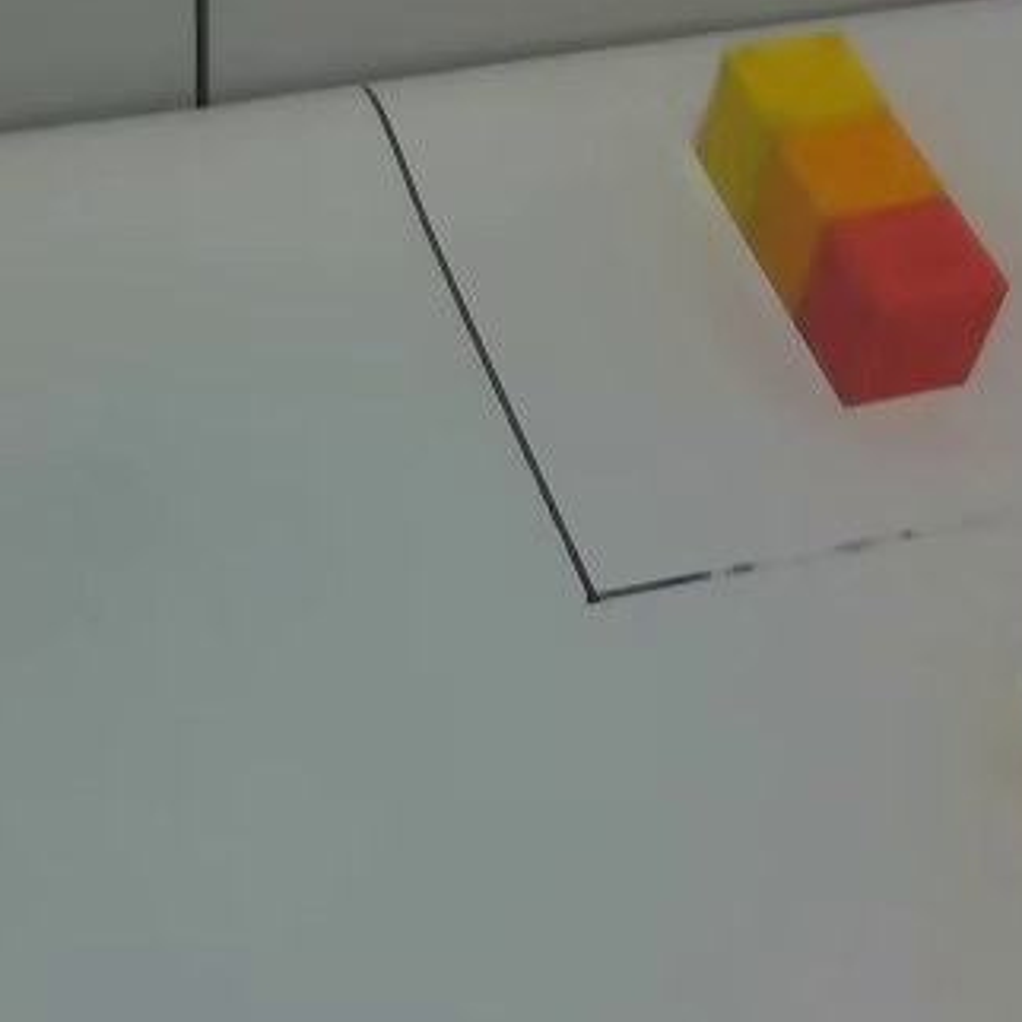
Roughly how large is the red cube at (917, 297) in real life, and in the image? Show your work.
Real size ≈ 6.0 cm
Opposite edges: (798, 323), (1003, 279)
Size in the image = √((1003 - 798)² + (323 - 279)²) = 210 px
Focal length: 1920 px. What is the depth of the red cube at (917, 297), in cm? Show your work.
Depth = focal length × real size / size in the image = 1920 × 6.0 / 210 = 54.9 cm
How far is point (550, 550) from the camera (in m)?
0.548
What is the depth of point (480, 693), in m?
0.519
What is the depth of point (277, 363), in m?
0.591
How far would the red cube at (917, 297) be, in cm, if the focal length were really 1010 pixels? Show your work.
Depth = focal length × real size / size in the image = 1010 × 6.0 / 210 = 28.9 cm
